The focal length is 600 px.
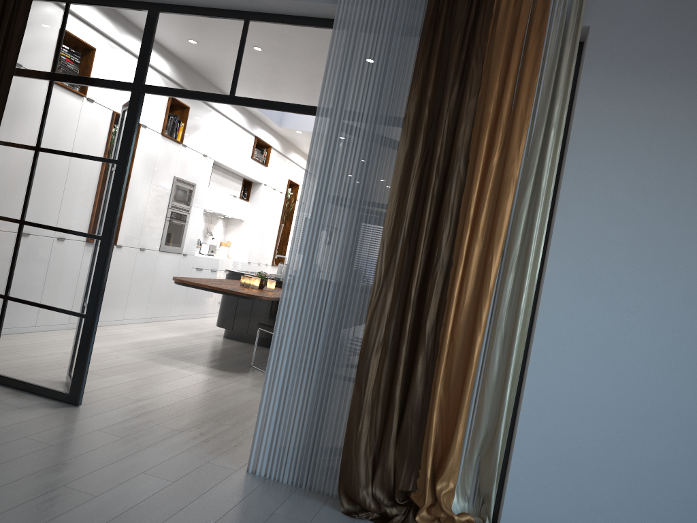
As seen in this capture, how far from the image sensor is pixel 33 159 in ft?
13.6

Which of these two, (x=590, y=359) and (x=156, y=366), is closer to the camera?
(x=590, y=359)

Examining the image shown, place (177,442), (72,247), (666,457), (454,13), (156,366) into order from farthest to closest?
(156,366)
(72,247)
(177,442)
(454,13)
(666,457)

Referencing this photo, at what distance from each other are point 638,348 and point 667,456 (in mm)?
530

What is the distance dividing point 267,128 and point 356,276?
25.0 feet

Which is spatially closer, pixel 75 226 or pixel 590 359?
pixel 590 359

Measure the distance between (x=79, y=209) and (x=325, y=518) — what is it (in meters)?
2.55

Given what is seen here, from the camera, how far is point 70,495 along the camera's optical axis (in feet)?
8.75

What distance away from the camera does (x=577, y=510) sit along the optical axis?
9.85 feet

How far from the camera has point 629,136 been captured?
3081mm

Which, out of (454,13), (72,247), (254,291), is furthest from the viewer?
(254,291)

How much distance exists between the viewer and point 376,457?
3083 mm

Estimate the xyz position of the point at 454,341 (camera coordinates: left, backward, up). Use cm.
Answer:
(-54, -310, -49)

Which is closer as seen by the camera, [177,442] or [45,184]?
[177,442]

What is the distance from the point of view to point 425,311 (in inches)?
123

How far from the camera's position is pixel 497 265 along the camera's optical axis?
10.0 ft

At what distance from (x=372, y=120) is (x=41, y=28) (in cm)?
258

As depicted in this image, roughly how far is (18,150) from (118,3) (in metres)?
1.23

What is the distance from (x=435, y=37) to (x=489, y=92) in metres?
0.41

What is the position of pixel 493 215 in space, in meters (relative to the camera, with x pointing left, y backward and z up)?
(-0.75, -3.13, 0.16)

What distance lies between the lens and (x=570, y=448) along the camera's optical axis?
303 cm

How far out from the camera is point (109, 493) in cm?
276

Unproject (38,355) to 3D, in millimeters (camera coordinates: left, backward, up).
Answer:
(2065, -4019, -733)
